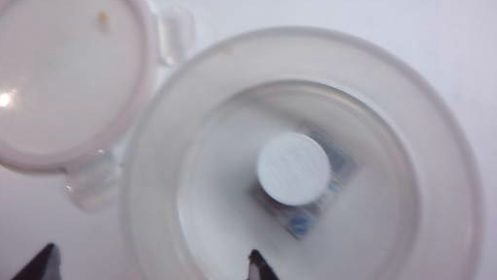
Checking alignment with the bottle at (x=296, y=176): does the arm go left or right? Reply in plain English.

Measured against the claw, the bottle at (x=296, y=176) lies right.

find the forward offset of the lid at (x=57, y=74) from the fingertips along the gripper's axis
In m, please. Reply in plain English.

Projected onto the approach axis, the distance from the fingertips to the lid at (x=57, y=74) comes to 0.212 m.

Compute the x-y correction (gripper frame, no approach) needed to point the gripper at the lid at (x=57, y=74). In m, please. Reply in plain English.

The in-plane displacement from the gripper axis to the lid at (x=57, y=74) amounts to 0.095 m left and 0.085 m down.

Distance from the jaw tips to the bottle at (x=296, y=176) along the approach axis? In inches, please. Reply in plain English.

The approach-axis offset between the TCP and the bottle at (x=296, y=176) is 3.4 in.

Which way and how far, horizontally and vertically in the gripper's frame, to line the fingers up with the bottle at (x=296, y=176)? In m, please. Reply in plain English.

The sideways and vertical offset from the gripper's axis to the bottle at (x=296, y=176) is 0.054 m right and 0.061 m down.

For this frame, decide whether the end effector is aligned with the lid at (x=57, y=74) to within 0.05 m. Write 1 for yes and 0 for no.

0

